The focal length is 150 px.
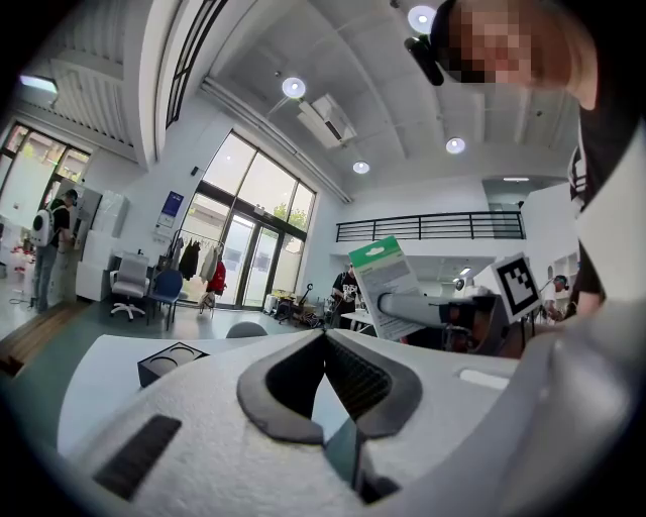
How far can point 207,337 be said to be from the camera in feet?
5.76

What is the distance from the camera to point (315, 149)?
451.6cm

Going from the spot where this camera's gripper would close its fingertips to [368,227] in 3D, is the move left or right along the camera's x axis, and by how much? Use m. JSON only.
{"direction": "right", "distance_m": 1.558}

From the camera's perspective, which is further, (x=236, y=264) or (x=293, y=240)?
(x=293, y=240)

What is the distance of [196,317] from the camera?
222.0 cm

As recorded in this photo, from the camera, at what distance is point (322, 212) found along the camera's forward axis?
207.66 inches

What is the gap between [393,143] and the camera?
3884 millimetres

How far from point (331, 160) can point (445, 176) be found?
12.887 feet

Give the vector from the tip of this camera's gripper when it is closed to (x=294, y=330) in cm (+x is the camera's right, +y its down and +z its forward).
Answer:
(-67.4, 166.6, 312.0)

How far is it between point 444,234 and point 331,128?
4.12 metres

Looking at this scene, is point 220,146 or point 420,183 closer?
point 220,146

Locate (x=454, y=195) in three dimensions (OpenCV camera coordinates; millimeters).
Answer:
(3941, -1804, 3571)

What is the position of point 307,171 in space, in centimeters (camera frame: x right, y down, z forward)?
(-53.2, -278.0, 464.2)

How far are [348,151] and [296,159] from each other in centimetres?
179.6

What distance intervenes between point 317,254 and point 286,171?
115.07 inches

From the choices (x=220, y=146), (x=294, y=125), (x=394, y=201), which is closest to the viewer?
(x=220, y=146)

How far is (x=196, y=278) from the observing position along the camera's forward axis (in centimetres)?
270.8

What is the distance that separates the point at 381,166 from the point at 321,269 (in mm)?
4286

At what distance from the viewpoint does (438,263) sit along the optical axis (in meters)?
4.11

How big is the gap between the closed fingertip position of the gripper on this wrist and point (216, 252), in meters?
3.32

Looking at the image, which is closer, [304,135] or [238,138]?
[238,138]

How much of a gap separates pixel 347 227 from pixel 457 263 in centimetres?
389.3

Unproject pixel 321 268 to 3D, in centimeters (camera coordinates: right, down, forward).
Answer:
(-7.0, 44.4, 524.9)

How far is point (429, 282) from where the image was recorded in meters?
5.31

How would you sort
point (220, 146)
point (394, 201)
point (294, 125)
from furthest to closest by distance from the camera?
point (394, 201), point (294, 125), point (220, 146)

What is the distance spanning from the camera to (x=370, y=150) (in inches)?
170.73

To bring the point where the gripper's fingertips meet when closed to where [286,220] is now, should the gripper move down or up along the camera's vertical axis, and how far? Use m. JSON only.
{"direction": "up", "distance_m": 1.114}
